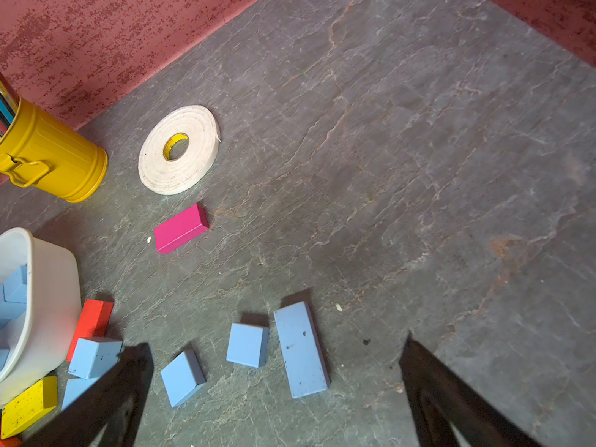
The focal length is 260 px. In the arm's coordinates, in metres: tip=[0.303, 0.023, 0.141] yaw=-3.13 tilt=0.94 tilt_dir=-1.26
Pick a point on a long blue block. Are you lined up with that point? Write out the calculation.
Long blue block: at (302, 350)
Spot straight below the gripper: (334, 349)
Offset right in the picture ≈ -0.022 m
Offset up in the picture ≈ -0.002 m
Picture right, in the arm's axes = (cos(yaw), sin(yaw)) = (cos(-3.13), sin(-3.13)) = (-1.000, -0.012)
Picture up, in the arm's axes = (-sin(yaw), cos(yaw)) = (0.012, -1.000)
Move = offset right * picture right + offset up * picture up = -0.022 * (-1.000, -0.012) + (-0.002) * (0.012, -1.000) = (0.022, 0.002) m
Goal = tip + move = (0.303, 0.023) + (0.022, 0.002) = (0.325, 0.025) m
Length of the move = sqrt(0.022^2 + 0.002^2) = 0.022 m
Lined up (within 0.02 m)? 0.022 >= 0.02, so no
